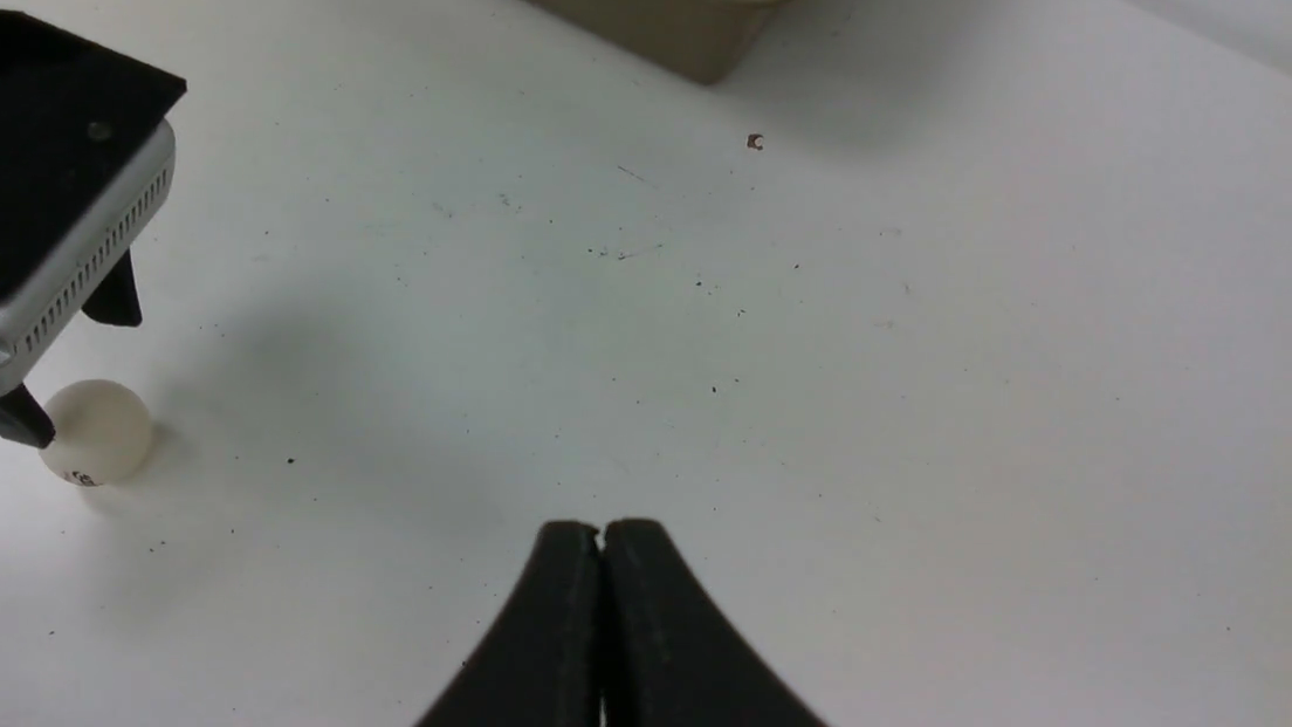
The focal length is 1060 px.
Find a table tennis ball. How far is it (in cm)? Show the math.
Pixel: (98, 412)
Opposite edges: (97, 381), (97, 485)
Apparent span = 485 - 381 = 104 px
Real span ~ 4.0 cm
Depth = focal length * real span / apparent span = 1060 * 4.0 / 104 = 40.8 cm
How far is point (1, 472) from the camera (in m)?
0.43
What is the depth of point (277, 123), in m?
0.52
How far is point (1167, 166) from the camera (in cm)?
52.8
